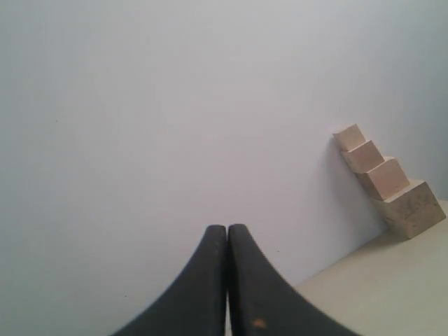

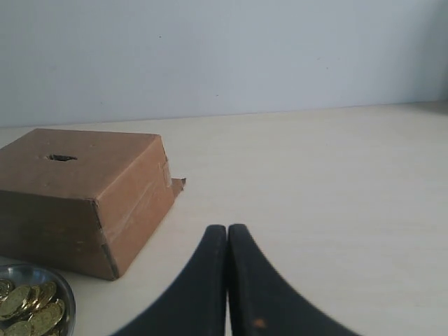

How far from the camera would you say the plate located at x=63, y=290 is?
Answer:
~339 millimeters.
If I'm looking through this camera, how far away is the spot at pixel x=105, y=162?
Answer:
~365 millimeters.
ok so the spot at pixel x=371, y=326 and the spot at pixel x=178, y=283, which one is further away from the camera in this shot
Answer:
The spot at pixel x=371, y=326.
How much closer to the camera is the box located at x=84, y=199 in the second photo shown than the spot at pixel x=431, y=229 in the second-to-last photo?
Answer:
309 millimeters.
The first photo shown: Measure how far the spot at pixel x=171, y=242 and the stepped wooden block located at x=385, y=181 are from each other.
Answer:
~416 millimeters.
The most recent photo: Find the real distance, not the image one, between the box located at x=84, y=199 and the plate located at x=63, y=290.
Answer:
~101 millimeters.
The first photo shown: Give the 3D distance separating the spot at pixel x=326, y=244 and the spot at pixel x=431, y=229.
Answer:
~185 millimeters.
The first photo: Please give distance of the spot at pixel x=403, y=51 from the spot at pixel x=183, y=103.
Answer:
~449 millimeters.
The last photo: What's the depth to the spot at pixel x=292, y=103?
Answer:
~664 millimeters.
